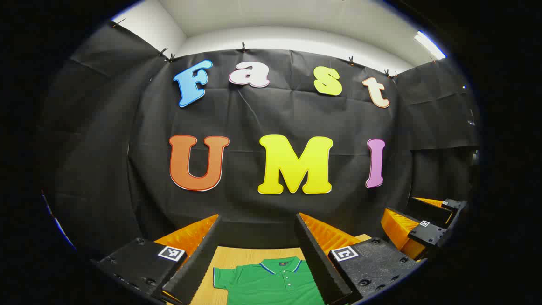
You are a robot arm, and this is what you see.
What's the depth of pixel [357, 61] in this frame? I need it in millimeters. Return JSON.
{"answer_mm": 742}
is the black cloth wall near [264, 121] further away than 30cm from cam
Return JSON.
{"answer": true}
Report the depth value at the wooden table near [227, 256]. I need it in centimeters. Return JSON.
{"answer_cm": 47.0}
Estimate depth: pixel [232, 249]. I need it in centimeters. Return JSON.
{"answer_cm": 54.0}
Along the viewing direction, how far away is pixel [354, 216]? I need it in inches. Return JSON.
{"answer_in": 24.5}
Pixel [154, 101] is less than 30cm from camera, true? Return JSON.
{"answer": false}
